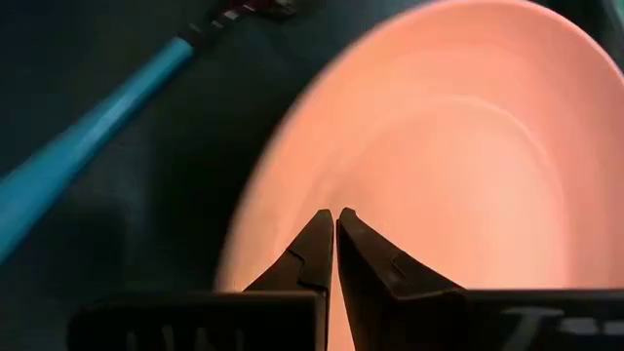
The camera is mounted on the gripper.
Let me know the depth of point x=553, y=37.
Options: 15.4 cm | 74.6 cm | 7.0 cm | 33.9 cm
15.4 cm
please estimate depth for point x=105, y=65
Options: 10.9 cm | 5.9 cm
10.9 cm
Please compute the straight-line distance between point x=43, y=27 and point x=135, y=218.
Options: 4.0 cm | 6.9 cm | 11.9 cm | 20.7 cm
6.9 cm
Tell me which of point x=233, y=159 and point x=559, y=184 sits nearer to the lens.
Options: point x=559, y=184 | point x=233, y=159
point x=233, y=159
closer to camera: point x=43, y=27 or point x=409, y=225?
Options: point x=409, y=225 | point x=43, y=27
point x=43, y=27
Straight-line distance, point x=553, y=37 to point x=409, y=225?
Options: 11.6 cm | 51.1 cm | 24.4 cm
11.6 cm
How far apart are point x=233, y=159 and point x=105, y=65 in real space, point to point?
Options: 3.3 cm | 5.4 cm | 8.7 cm | 14.0 cm
5.4 cm
